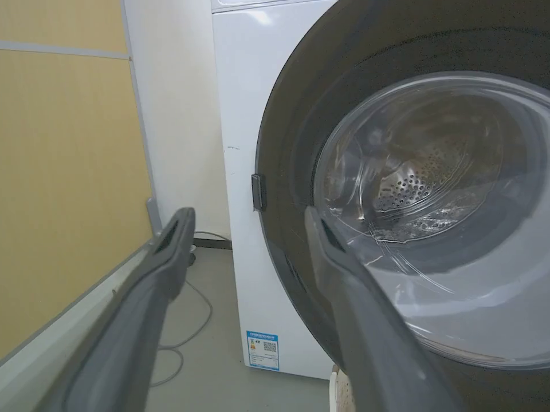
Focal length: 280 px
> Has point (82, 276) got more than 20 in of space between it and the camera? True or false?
True.
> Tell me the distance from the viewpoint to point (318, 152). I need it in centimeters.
Around 44.2 cm.
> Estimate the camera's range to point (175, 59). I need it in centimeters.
Around 93.7 cm.
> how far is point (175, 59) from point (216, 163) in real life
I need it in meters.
Around 0.390 m.
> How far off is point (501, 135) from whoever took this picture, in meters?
Around 0.399 m.
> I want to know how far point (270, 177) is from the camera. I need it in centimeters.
Around 43.5 cm.
